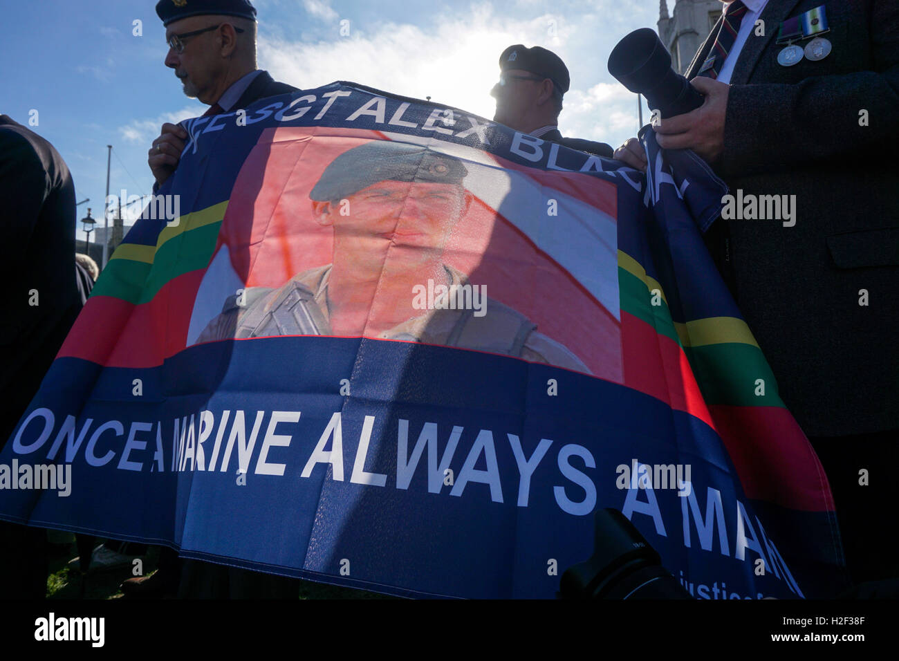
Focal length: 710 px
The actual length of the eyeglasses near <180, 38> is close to 0.14 meters.
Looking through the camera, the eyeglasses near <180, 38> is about 1.34 meters away.
